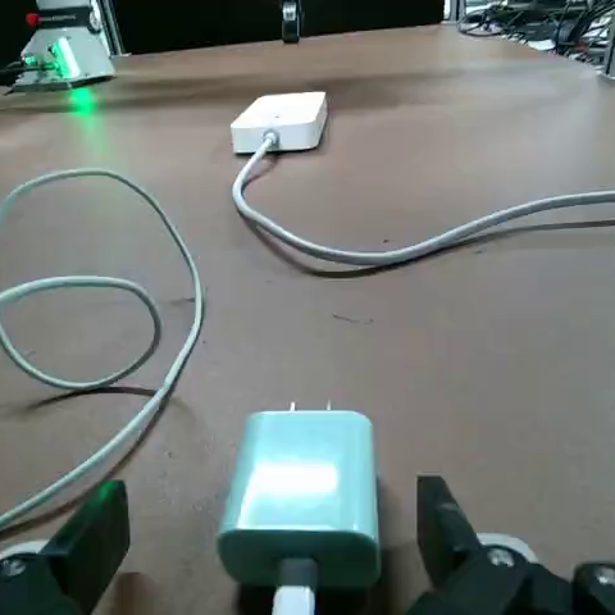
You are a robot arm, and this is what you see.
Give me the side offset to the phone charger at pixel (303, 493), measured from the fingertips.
Best guess: 0.8 centimetres right.
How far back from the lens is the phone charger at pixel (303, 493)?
13.1 centimetres or so.
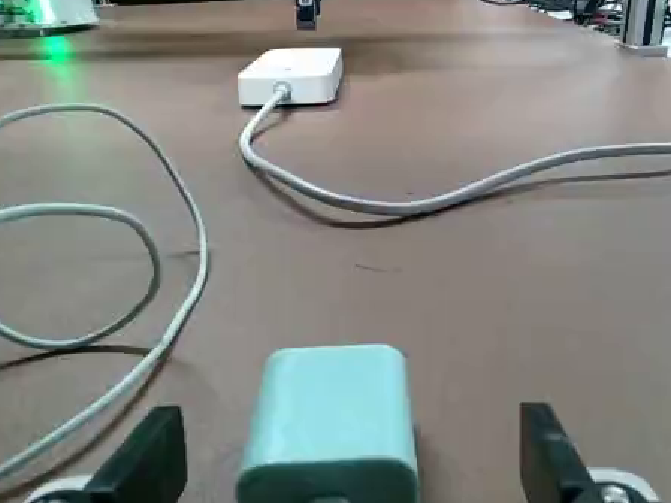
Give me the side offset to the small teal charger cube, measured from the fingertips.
Best guess: 0.6 centimetres left.
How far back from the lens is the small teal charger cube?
13.6 centimetres or so.
